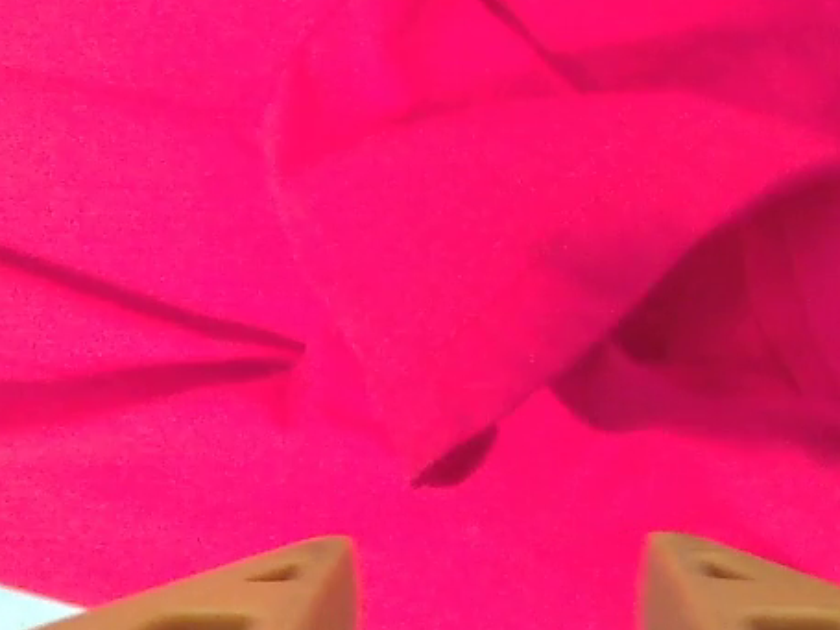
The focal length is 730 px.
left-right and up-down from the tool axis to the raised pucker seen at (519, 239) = right: 0.3 cm, up: 2.5 cm
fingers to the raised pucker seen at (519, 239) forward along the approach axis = 5.3 cm
